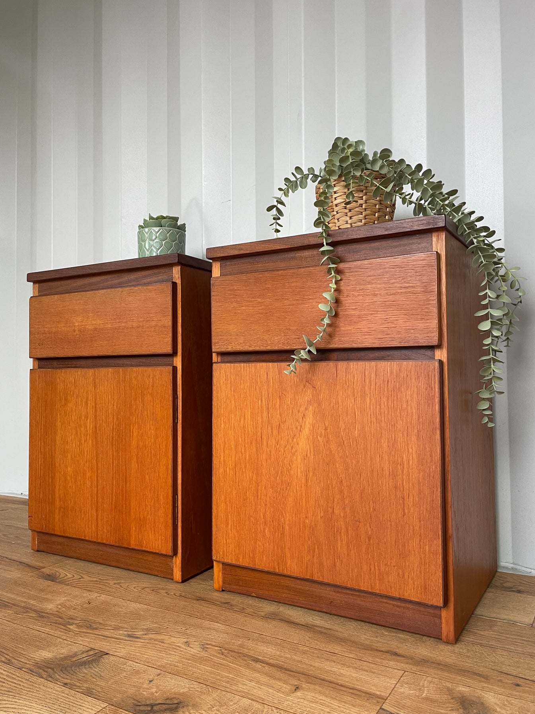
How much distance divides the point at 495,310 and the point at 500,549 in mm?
649

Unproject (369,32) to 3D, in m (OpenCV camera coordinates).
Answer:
(0.27, -0.87, 1.49)

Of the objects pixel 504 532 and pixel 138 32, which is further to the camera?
pixel 138 32

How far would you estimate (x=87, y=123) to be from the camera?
6.77ft

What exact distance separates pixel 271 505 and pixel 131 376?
46 centimetres

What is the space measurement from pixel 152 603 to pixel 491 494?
77 centimetres

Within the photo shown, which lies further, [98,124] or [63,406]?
[98,124]

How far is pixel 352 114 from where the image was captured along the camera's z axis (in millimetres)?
1515

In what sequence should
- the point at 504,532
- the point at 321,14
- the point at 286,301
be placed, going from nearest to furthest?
the point at 286,301, the point at 504,532, the point at 321,14

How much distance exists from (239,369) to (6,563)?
804 mm

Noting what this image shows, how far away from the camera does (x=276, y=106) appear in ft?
5.41

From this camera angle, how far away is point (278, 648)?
3.00ft

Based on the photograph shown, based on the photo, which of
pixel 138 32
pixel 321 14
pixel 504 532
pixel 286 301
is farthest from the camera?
pixel 138 32

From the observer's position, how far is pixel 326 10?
1.56 m

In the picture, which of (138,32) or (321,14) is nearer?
(321,14)

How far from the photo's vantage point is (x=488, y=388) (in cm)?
107

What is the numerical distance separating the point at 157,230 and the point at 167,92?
27.3 inches

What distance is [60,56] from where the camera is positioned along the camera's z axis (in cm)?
214

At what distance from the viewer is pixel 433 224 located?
92 centimetres

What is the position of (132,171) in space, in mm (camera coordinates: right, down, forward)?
(-476, -655, 1953)

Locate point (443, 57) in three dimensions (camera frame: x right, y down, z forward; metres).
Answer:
(0.44, -0.75, 1.39)

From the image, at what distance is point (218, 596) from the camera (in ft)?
3.78

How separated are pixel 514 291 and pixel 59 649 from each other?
1184 millimetres
